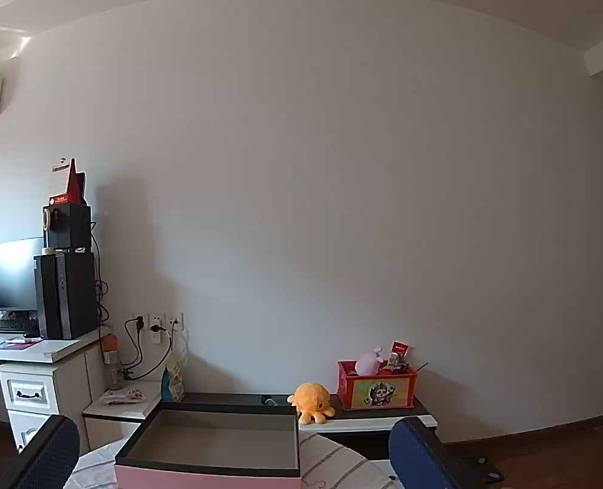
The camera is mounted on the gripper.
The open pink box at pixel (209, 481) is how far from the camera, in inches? 17.1 inches
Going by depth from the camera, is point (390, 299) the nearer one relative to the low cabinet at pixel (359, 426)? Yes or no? no
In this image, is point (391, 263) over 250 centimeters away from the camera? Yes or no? no
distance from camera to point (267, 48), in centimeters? 178.7 centimeters
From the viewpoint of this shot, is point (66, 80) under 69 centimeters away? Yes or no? no
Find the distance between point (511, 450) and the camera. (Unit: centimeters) 169.7 centimeters
